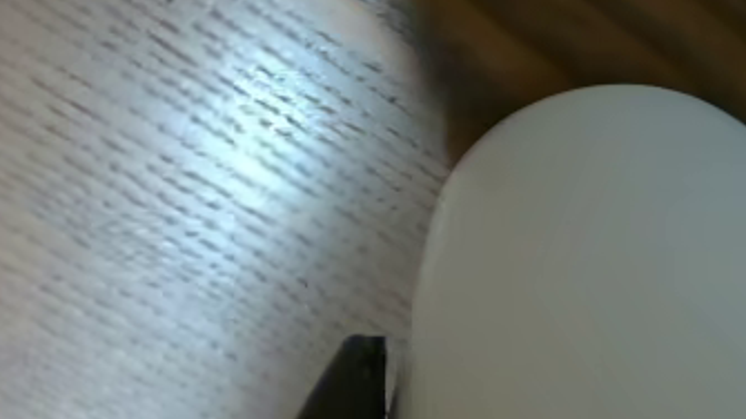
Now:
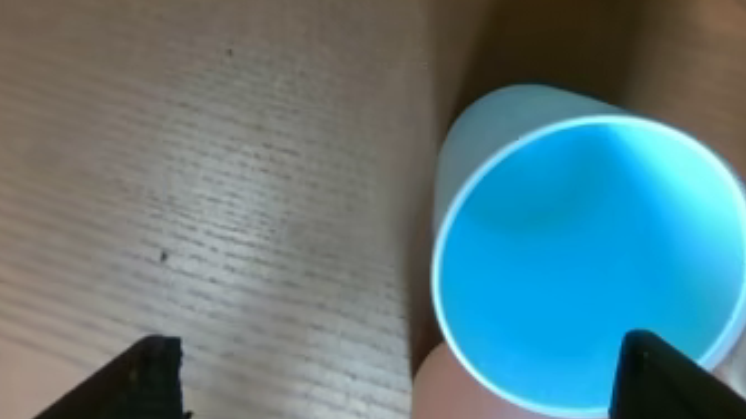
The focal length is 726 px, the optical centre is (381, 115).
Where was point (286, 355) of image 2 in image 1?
out of view
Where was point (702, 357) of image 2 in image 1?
out of view
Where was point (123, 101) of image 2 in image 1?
[260, 390]
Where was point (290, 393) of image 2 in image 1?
out of view
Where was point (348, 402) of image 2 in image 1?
out of view
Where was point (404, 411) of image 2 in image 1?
out of view
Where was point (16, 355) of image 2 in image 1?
out of view
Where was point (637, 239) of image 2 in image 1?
out of view
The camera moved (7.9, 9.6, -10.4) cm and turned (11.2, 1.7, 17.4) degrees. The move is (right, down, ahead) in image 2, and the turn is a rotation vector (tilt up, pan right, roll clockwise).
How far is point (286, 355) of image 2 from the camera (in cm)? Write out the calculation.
Match in image 1: out of view, so can't triangulate
Depth ≈ 26.6 cm
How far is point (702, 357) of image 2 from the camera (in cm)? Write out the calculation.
Match in image 1: out of view, so can't triangulate
Depth ≈ 17.4 cm
